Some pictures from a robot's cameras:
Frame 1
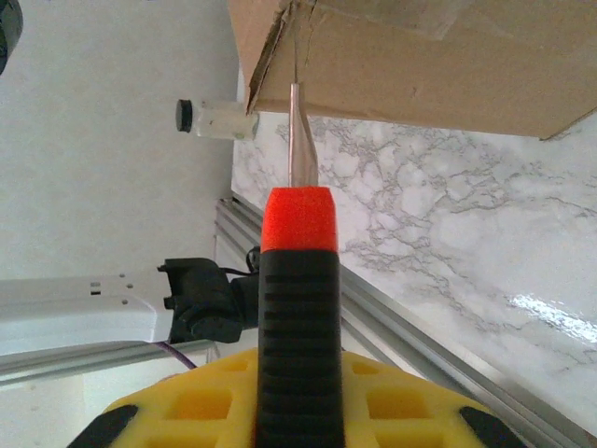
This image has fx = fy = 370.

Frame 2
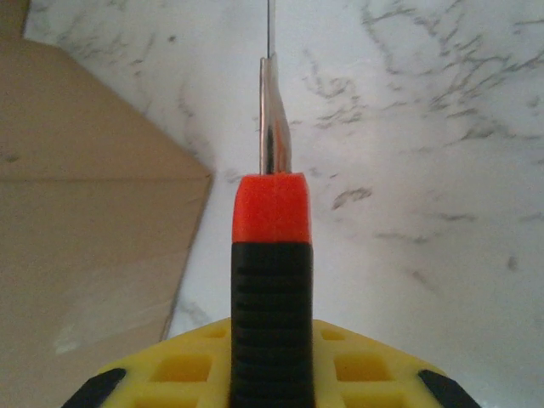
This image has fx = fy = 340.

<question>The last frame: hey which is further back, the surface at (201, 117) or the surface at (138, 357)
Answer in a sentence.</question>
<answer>Of the surface at (201, 117) and the surface at (138, 357), the more distant from the viewpoint is the surface at (201, 117).</answer>
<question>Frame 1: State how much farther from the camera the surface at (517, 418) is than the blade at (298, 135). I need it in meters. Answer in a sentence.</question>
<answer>The depth offset of the surface at (517, 418) relative to the blade at (298, 135) is 0.132 m.</answer>
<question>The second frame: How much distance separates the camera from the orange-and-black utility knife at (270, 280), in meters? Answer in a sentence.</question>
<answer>The camera is separated from the orange-and-black utility knife at (270, 280) by 0.062 m.</answer>
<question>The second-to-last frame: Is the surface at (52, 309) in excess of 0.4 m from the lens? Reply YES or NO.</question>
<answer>NO.</answer>
